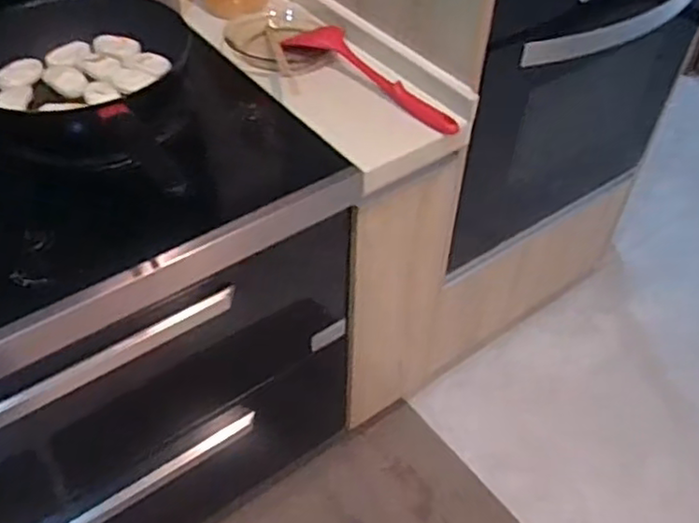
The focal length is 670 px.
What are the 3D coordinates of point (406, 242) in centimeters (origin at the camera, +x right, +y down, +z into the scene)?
(9.5, -3.2, 110.3)

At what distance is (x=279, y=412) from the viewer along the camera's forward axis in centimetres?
143.6

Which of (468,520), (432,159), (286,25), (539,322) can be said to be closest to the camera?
(432,159)

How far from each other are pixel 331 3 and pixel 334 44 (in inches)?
3.31

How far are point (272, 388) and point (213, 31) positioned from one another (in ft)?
2.42

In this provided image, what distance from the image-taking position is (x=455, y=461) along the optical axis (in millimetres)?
1462

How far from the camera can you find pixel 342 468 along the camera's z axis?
1.44 m

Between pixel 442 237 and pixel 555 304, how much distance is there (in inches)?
32.60

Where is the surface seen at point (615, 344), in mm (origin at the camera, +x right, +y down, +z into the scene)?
(713, 222, 1793)

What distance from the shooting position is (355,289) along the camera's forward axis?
1097 millimetres

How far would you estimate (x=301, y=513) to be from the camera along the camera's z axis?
4.477 feet

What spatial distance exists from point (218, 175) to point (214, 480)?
0.63m

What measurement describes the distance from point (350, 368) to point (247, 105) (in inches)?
21.95

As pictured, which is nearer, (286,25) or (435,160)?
(435,160)

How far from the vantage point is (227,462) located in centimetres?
140.9

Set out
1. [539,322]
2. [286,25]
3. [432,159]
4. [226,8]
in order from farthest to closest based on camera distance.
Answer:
[539,322] → [226,8] → [286,25] → [432,159]

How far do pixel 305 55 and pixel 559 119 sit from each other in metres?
0.52

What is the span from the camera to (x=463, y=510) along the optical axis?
1437mm

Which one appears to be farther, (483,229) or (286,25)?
(483,229)

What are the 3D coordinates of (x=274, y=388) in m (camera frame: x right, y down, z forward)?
(-0.162, 0.275, 1.442)

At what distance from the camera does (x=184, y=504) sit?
1364 mm

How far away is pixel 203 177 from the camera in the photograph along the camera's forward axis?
1341 millimetres

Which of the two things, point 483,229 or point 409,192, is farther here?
point 483,229
